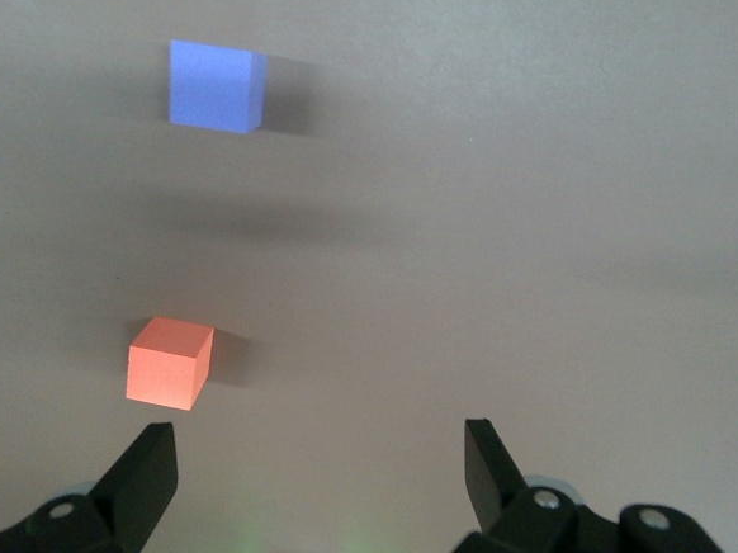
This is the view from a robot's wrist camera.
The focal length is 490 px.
Q: Someone who gets it right says the purple block at (x=213, y=83) is on which side of the gripper in the camera view, left or right?
A) left
B) right
A: A
Q: If the gripper's lateral error is its position minus the orange block at (x=170, y=362)'s, with rightward positive in the camera view, is that error positive or negative?
A) negative
B) positive
A: B
Q: Sliding a ruler held flat across the picture from its bottom edge upward, which of the orange block at (x=170, y=362) or the purple block at (x=213, y=83) does the ruler reach first?
A) the orange block
B) the purple block
A: A
Q: Which way should the camera turn, right or left, for the purple block at (x=213, y=83) to leave the frame before whatever is at the centre of the current view does?
A) left
B) right
A: B
